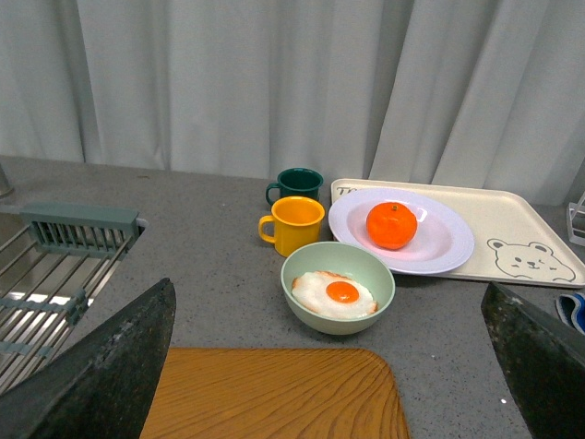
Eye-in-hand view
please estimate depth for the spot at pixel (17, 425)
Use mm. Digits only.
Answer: 55
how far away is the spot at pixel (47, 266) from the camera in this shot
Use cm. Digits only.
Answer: 61.8
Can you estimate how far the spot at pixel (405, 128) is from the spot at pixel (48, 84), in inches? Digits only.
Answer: 26.7
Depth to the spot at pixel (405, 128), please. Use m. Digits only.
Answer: 0.666
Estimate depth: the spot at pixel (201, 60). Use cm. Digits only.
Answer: 64.2
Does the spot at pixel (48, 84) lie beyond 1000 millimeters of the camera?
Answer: No
